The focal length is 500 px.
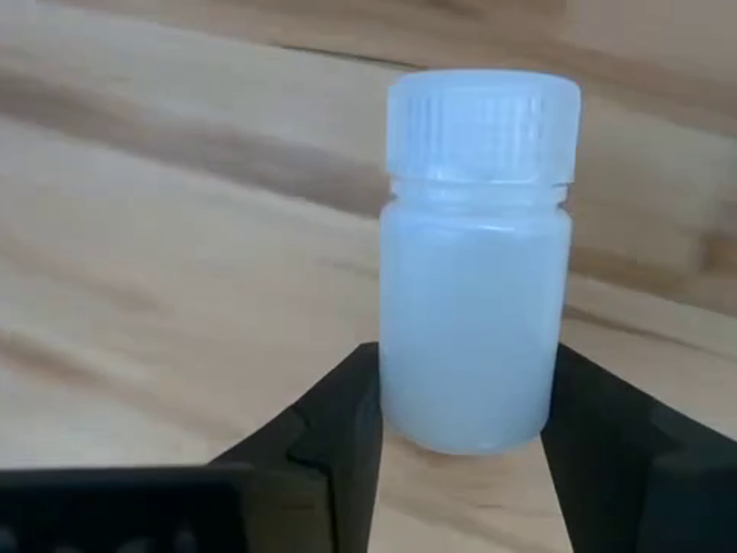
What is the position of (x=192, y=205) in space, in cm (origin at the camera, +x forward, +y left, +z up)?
(17.3, 5.8, 2.4)

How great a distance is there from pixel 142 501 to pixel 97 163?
175 millimetres

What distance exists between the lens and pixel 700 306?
12.4 cm

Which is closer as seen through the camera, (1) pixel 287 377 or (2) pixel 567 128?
(2) pixel 567 128

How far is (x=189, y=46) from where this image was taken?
16.1 centimetres

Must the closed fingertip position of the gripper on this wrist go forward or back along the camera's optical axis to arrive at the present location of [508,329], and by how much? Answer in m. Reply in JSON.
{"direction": "back", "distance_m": 0.027}

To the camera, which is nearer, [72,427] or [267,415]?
[267,415]

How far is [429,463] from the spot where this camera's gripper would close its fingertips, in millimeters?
68

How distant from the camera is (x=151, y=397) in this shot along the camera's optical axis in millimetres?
198

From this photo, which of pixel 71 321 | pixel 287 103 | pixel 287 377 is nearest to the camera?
pixel 287 103

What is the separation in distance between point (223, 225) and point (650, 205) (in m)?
0.130

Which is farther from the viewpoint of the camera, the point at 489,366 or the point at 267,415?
the point at 267,415

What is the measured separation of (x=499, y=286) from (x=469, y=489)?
4.13 inches

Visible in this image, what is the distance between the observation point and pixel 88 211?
18.9 centimetres

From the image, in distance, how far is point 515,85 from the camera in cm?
7.4

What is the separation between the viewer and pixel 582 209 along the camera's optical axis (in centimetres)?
12.9

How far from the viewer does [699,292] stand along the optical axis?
4.85 inches

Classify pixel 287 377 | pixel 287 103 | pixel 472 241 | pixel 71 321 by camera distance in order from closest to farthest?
pixel 472 241 < pixel 287 103 < pixel 287 377 < pixel 71 321

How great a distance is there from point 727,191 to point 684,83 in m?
0.029

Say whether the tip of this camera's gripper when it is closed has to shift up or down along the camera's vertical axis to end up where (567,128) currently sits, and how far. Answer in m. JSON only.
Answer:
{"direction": "up", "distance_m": 0.043}

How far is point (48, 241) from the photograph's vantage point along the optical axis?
0.655 ft

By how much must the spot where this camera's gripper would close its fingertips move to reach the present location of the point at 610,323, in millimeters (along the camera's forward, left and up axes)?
(25, -47, 6)

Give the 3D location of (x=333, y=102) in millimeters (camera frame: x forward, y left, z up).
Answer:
(148, 10, 51)

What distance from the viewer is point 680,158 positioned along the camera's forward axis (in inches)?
4.67

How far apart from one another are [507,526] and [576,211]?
102 millimetres

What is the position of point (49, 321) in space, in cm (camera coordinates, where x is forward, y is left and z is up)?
(20.9, 12.6, -1.8)

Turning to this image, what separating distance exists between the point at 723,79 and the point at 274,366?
155 mm
